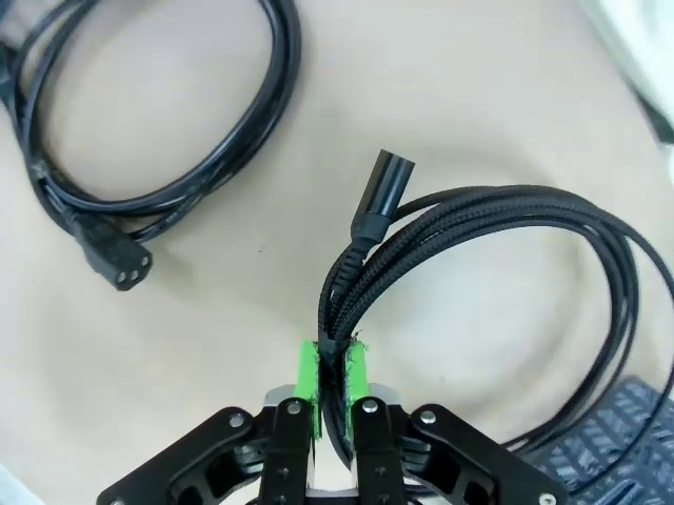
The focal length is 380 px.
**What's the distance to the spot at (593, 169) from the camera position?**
I'd say 179 millimetres.

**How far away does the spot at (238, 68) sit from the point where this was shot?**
It's roughly 161 millimetres from the lens.

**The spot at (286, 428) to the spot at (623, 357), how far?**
It comes to 255 millimetres.

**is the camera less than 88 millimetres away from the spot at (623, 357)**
No.

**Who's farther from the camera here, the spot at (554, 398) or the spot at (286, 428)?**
The spot at (554, 398) is the farther one.

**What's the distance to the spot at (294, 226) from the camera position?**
184 millimetres, roughly.

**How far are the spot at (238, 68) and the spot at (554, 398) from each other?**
Close to 278 millimetres.

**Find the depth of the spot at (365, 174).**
Maybe 178 millimetres.

